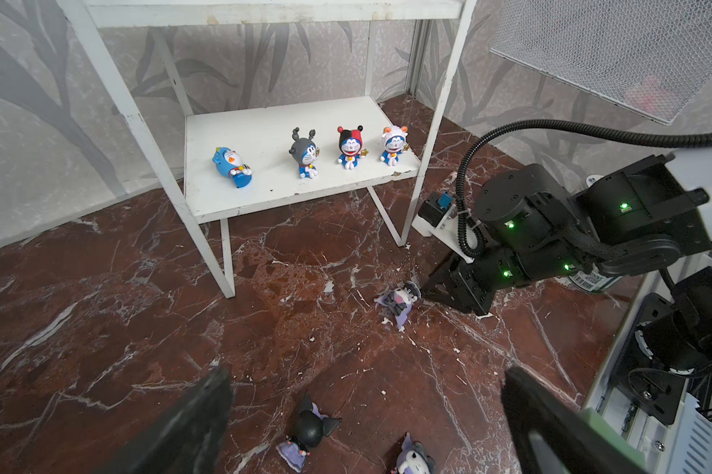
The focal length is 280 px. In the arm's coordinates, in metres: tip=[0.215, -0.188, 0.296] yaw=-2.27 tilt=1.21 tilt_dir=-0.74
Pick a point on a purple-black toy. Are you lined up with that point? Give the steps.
Purple-black toy: pixel (312, 426)
Where the gripper would land, going straight down: (340, 465)
Gap right in the picture ≈ -0.033 m
Gap up in the picture ≈ 0.028 m
Picture right, in the arm's axes = (cos(yaw), sin(yaw)) = (cos(-2.27), sin(-2.27)) = (-0.644, -0.765)
Picture up, in the arm's axes = (-sin(yaw), cos(yaw)) = (0.765, -0.644)
Move = gap right * picture right + gap up * picture up = -0.033 * (-0.644, -0.765) + 0.028 * (0.765, -0.644) = (0.043, 0.007) m
Goal = tip + move = (0.215, -0.188) + (0.043, 0.007) = (0.258, -0.181) m
Length of the move = sqrt(0.043^2 + 0.007^2) = 0.044 m
Lined up (within 0.02 m)? 0.044 >= 0.02, so no
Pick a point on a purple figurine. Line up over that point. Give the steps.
Purple figurine: pixel (397, 299)
Where the gripper would land, going straight down: (340, 465)
Gap right in the picture ≈ 0.077 m
Gap up in the picture ≈ 0.181 m
Picture right, in the arm's axes = (cos(yaw), sin(yaw)) = (cos(-2.27), sin(-2.27)) = (-0.644, -0.765)
Picture up, in the arm's axes = (-sin(yaw), cos(yaw)) = (0.765, -0.644)
Move = gap right * picture right + gap up * picture up = 0.077 * (-0.644, -0.765) + 0.181 * (0.765, -0.644) = (0.089, -0.175) m
Goal = tip + move = (0.215, -0.188) + (0.089, -0.175) = (0.304, -0.363) m
Length of the move = sqrt(0.089^2 + (-0.175)^2) = 0.196 m
Lined up already (within 0.02 m)? 0.196 >= 0.02, so no
